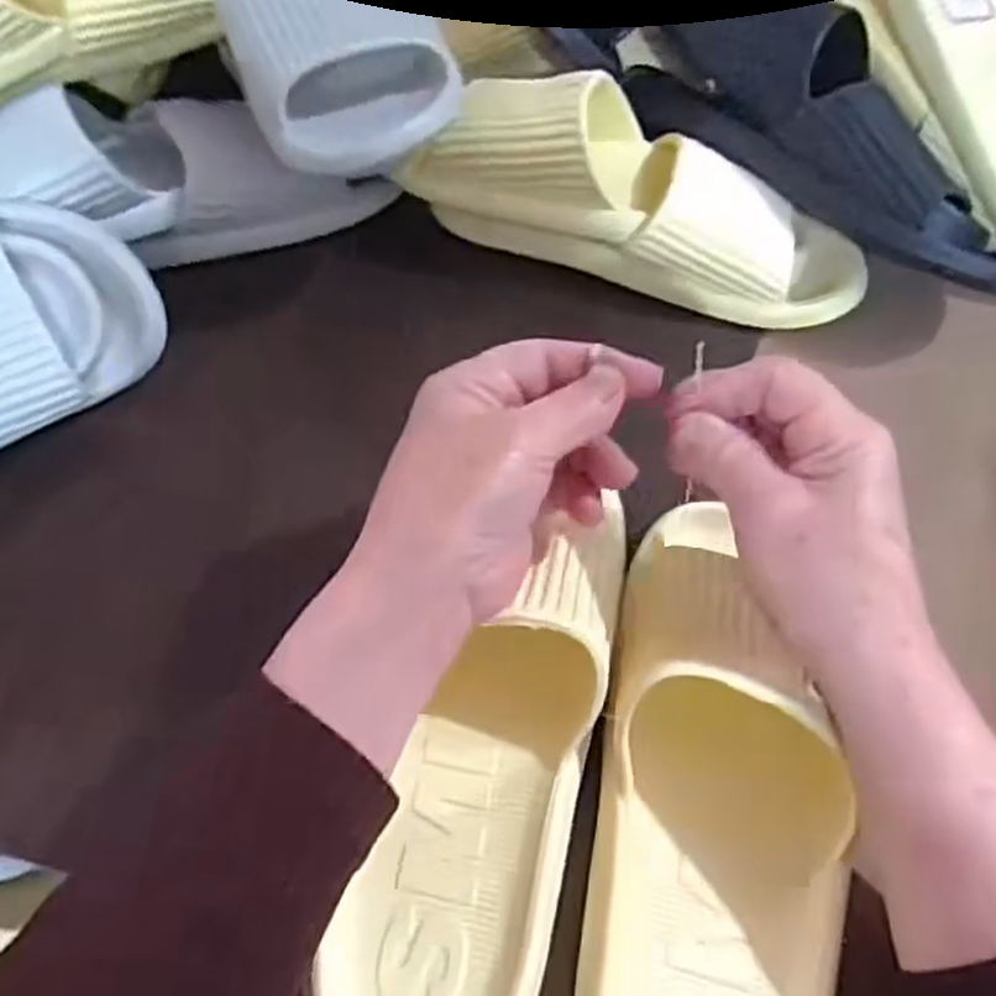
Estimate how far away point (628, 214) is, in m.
0.46
